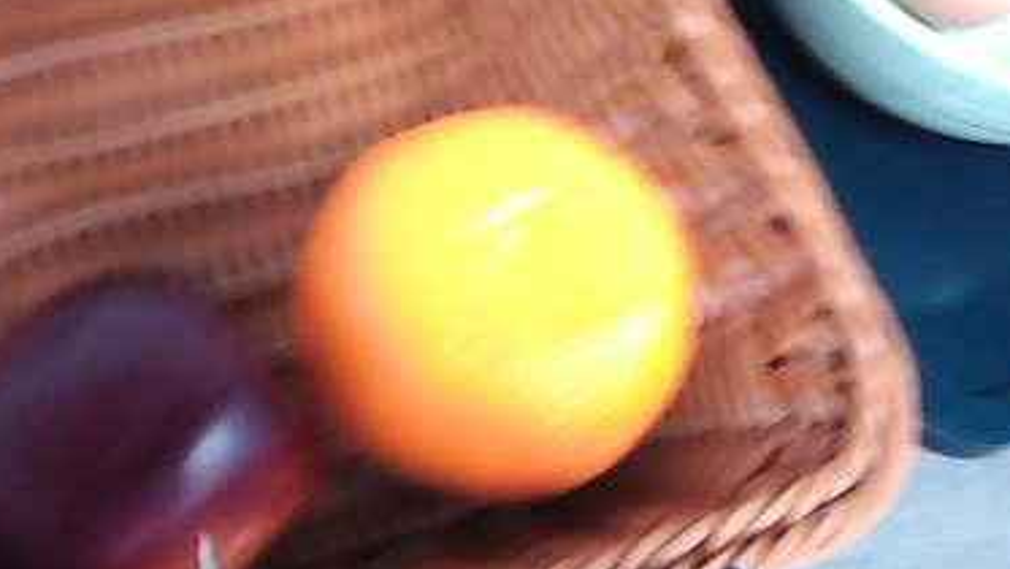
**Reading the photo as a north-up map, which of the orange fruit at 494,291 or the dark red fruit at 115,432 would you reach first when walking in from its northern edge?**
the orange fruit

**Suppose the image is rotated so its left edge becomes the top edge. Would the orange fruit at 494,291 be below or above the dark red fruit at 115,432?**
below

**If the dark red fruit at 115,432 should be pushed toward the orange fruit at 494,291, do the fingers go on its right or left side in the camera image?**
left

